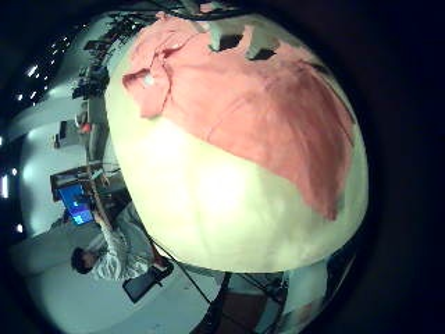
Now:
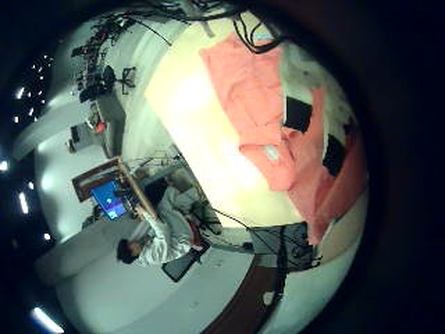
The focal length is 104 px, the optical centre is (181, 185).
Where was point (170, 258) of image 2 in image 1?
[125, 276]
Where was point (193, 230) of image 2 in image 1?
[153, 247]
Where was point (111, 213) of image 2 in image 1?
[78, 218]
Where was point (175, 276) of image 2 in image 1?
[134, 296]
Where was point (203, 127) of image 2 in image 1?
[127, 123]
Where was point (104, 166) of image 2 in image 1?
[84, 168]
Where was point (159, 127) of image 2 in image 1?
hidden
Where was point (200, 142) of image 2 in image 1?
[126, 142]
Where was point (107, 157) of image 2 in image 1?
[88, 160]
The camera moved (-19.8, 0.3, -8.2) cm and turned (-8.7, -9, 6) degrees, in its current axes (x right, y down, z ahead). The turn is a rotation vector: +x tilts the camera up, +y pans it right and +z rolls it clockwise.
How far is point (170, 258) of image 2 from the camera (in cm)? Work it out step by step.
Match in image 1: (125, 276)
Lens distortion: too large to triangulate
Estimated depth ≈ 100.3 cm
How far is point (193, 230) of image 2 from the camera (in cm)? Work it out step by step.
Match in image 1: (153, 247)
Lens distortion: too large to triangulate
Estimated depth ≈ 119.2 cm
